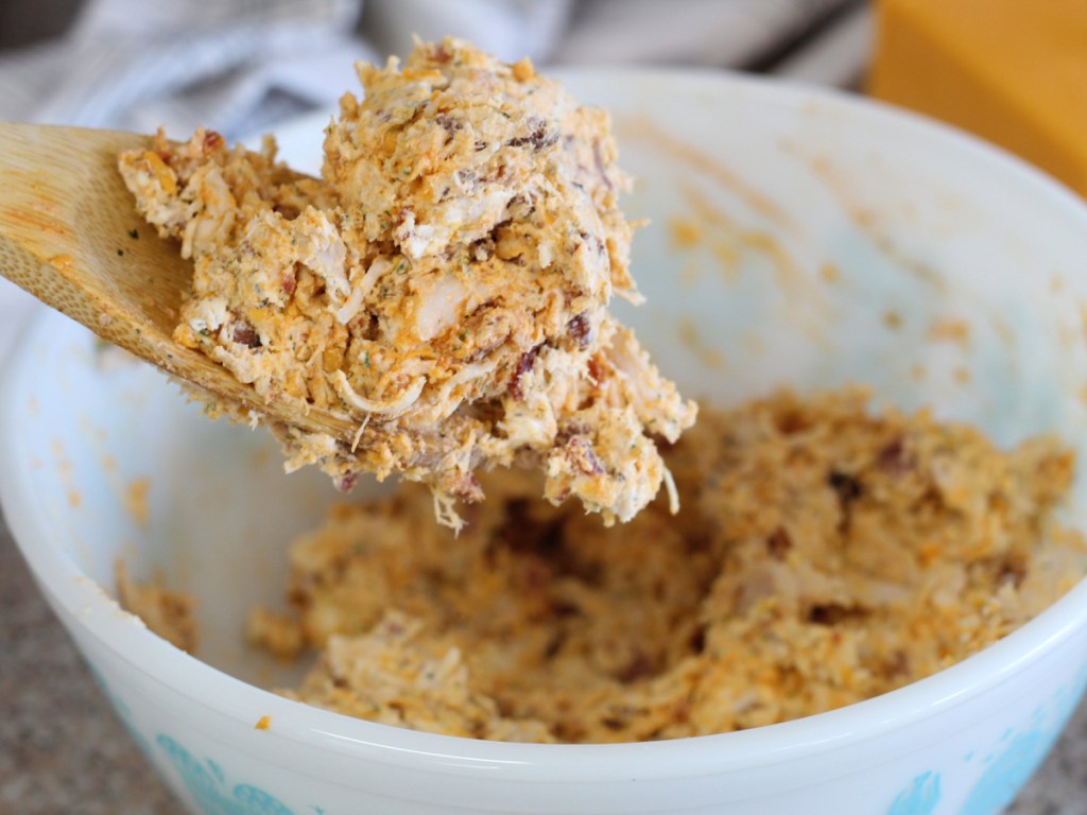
**Question:** Can you tell me which is farther away, the spot at pixel 354,211 or the spot at pixel 946,610?
**Answer:** spot at pixel 946,610

**Question:** Can you tell me which is farther away, the spot at pixel 1064,371 or the scoop of chicken mixture at pixel 428,282?
**Answer:** spot at pixel 1064,371

**Question:** Has the spot at pixel 160,221 got more than 50 cm of space between it and the camera? Write 1 for yes and 0 for no.
**Answer:** 0

**Question:** What is the direct line distance between the scoop of chicken mixture at pixel 428,282 and the spot at pixel 946,610? Give it in cm. Just the number.
**Answer:** 12

**Question:** What's the straight distance from the spot at pixel 354,211 over to the spot at pixel 160,221? Give it in cm. Just the number.
**Answer:** 3

